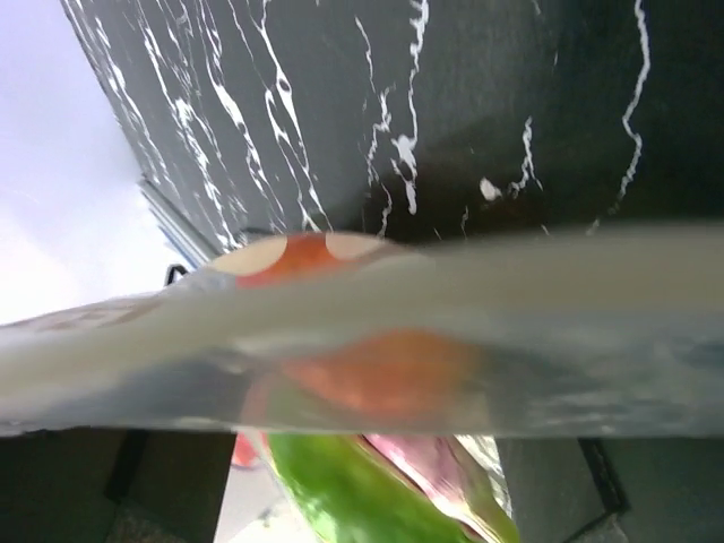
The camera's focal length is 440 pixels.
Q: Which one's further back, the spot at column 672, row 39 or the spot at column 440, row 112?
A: the spot at column 440, row 112
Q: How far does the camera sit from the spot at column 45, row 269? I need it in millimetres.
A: 573 millimeters
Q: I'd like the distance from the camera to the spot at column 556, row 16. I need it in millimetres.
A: 82 millimeters
